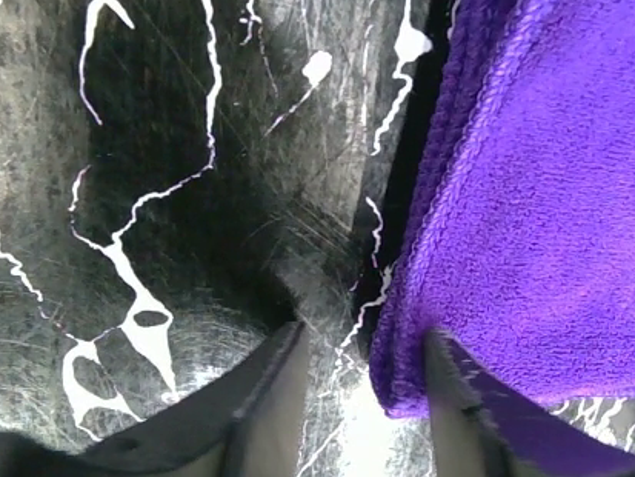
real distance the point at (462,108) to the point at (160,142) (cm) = 6
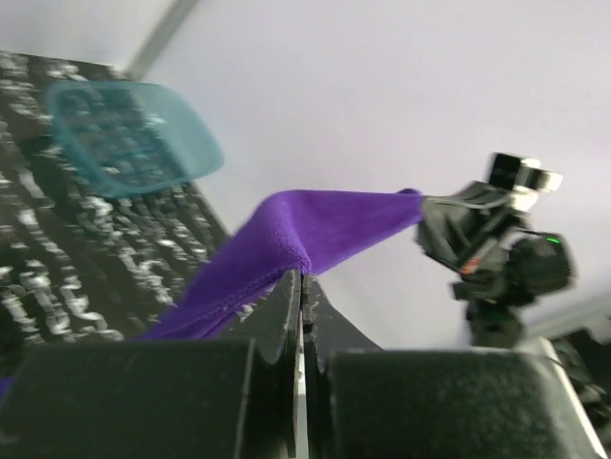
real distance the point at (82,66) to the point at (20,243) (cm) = 49
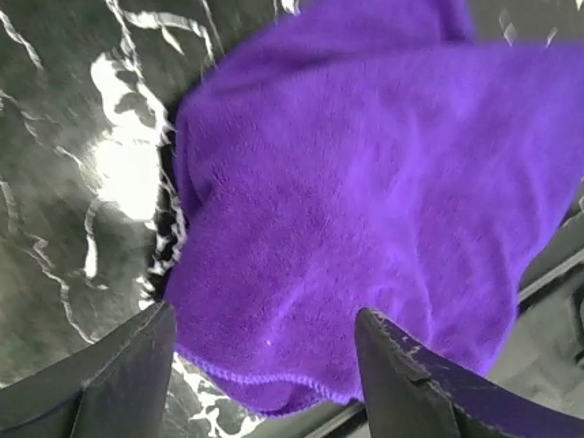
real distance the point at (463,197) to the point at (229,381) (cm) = 18
